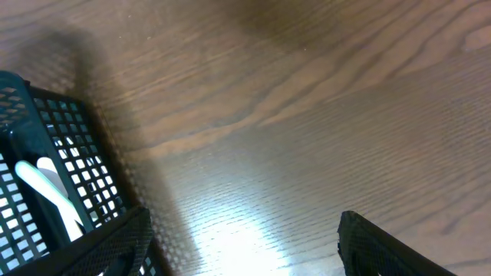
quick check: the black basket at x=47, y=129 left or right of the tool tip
Left
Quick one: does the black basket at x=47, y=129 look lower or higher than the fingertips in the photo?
Higher
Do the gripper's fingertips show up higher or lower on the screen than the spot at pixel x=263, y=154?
Lower
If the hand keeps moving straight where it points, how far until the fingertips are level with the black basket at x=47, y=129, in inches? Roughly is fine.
About 4 inches
